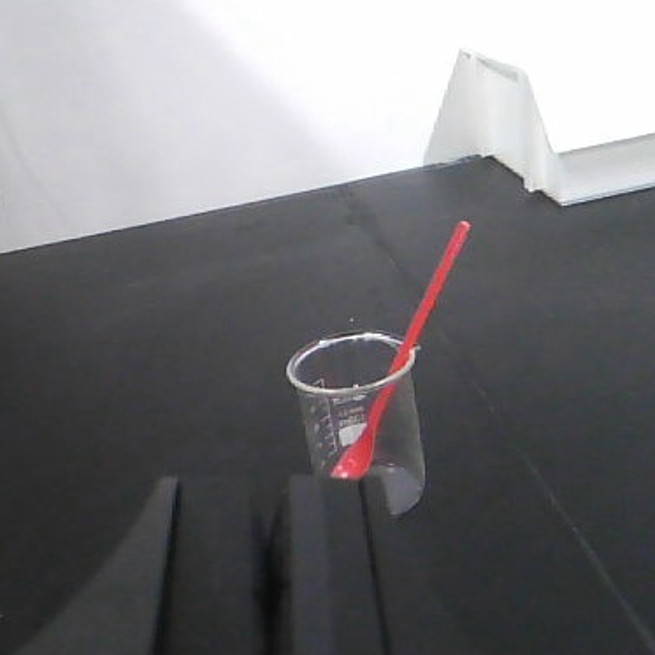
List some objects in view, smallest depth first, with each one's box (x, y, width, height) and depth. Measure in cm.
- red plastic spoon: [332, 221, 139, 258], 38.6 cm
- clear plastic beaker: [286, 332, 139, 183], 41.7 cm

